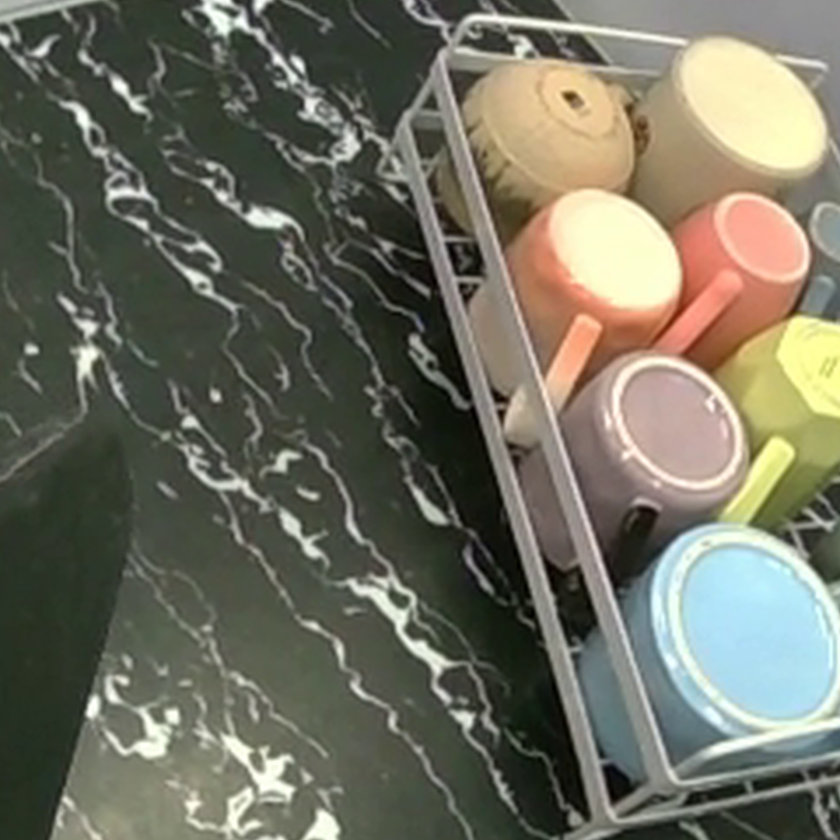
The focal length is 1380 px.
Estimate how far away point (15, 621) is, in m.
0.117
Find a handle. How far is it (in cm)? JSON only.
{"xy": [575, 351], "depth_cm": 65.5}
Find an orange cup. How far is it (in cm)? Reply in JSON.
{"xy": [747, 253], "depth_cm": 69.9}
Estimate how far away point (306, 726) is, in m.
0.613
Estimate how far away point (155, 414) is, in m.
0.668
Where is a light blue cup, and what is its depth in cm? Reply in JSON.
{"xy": [736, 631], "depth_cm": 58.1}
